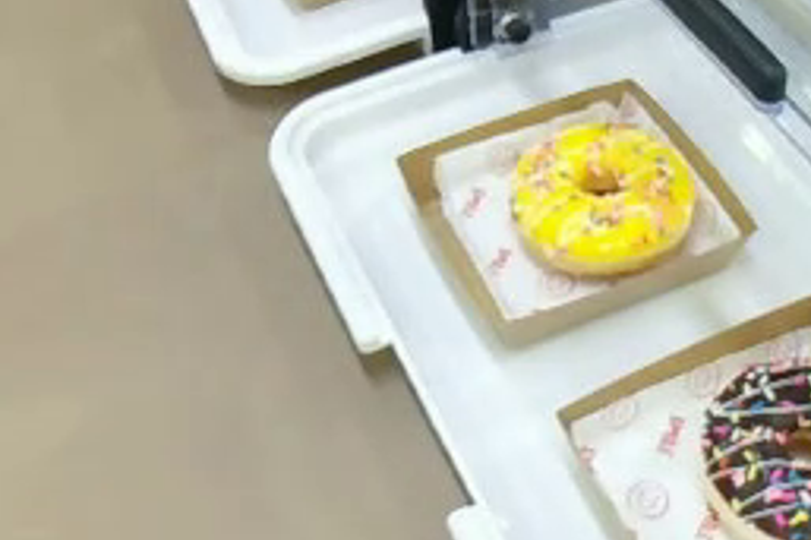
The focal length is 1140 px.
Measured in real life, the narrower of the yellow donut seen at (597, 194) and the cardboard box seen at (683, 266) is the yellow donut.
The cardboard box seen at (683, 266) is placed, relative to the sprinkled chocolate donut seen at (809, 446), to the left in this shot.
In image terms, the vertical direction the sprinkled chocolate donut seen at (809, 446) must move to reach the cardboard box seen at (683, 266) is up.
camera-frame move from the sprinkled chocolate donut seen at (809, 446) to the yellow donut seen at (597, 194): 8cm to the left, 12cm up and 10cm forward
